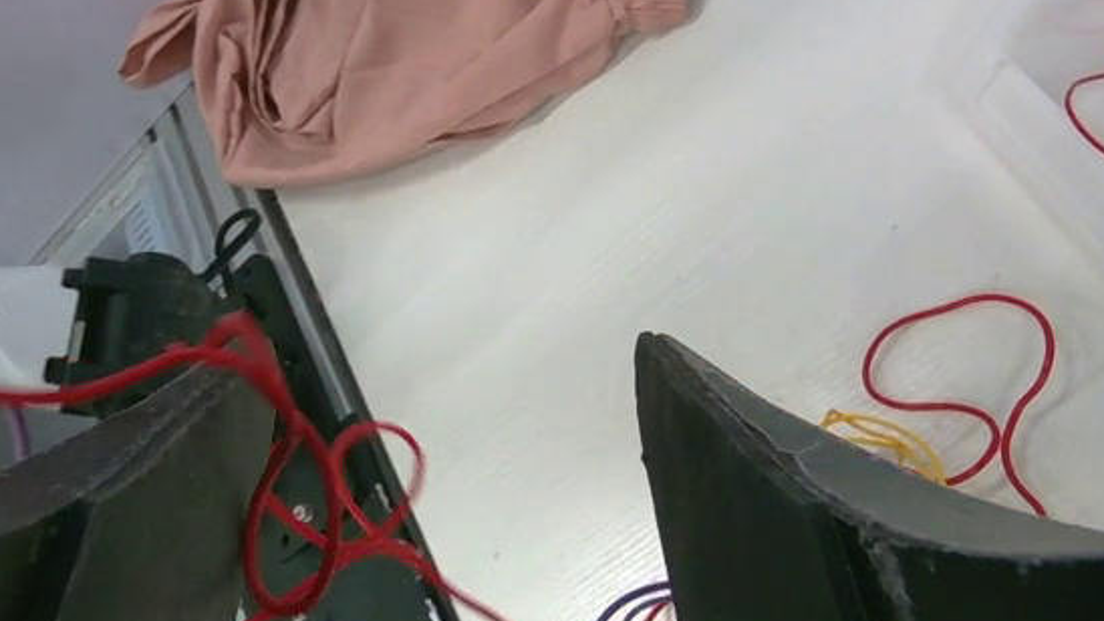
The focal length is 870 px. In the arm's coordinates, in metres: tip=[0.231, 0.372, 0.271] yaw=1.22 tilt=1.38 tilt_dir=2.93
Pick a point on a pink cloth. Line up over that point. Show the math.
Pink cloth: pixel (377, 27)
Spot straight below the gripper: (822, 531)
Error right in the image: about -0.196 m
Error up in the image: about 0.304 m
Image right, in the arm's axes = (cos(yaw), sin(yaw)) = (cos(1.22), sin(1.22)) = (0.344, 0.939)
Image up, in the arm's axes = (-sin(yaw), cos(yaw)) = (-0.939, 0.344)
Move = error right * image right + error up * image up = -0.196 * (0.344, 0.939) + 0.304 * (-0.939, 0.344) = (-0.353, -0.079) m
Goal = tip + move = (0.231, 0.372) + (-0.353, -0.079) = (-0.122, 0.293) m
Length of the move = sqrt((-0.353)^2 + (-0.079)^2) = 0.362 m
Lined up already (within 0.02 m)? 0.362 >= 0.02, so no
